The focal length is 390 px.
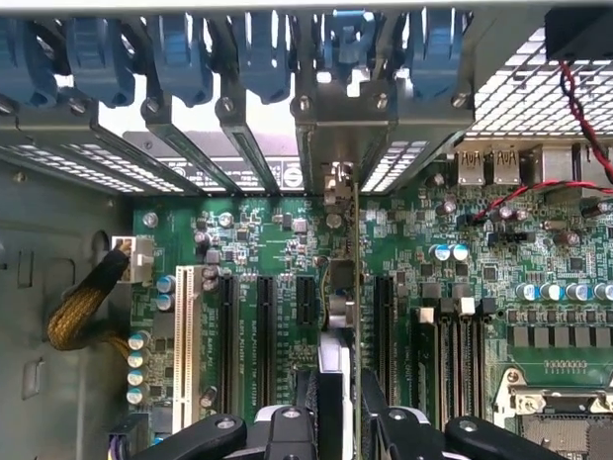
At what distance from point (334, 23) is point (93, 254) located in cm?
16.1

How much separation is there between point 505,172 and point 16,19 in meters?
0.199

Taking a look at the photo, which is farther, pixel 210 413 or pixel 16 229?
pixel 210 413

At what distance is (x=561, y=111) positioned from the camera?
0.146 metres

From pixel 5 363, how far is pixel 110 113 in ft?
0.325

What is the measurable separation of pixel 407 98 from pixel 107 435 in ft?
0.693

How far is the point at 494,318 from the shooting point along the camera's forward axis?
205mm

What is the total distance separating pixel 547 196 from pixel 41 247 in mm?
241

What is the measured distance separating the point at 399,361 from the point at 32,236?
0.585ft

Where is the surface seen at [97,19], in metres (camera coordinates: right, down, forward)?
(-0.048, -0.048, 0.088)

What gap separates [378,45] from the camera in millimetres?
97

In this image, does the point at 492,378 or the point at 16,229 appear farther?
the point at 492,378

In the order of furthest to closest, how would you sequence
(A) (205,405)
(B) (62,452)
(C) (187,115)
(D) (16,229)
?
(A) (205,405), (B) (62,452), (D) (16,229), (C) (187,115)

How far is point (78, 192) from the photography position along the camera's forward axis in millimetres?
177

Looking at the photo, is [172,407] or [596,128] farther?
[172,407]

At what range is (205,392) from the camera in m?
0.201

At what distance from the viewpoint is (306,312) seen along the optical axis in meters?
0.202

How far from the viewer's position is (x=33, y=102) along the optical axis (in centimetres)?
9.9

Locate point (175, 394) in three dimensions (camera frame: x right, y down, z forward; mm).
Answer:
(-65, 82, 192)

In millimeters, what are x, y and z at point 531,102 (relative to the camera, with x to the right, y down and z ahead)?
(80, -45, 138)

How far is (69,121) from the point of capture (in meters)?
0.105

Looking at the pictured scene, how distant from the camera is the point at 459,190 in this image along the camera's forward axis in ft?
0.689

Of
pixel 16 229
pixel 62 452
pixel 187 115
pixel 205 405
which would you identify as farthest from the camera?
pixel 205 405
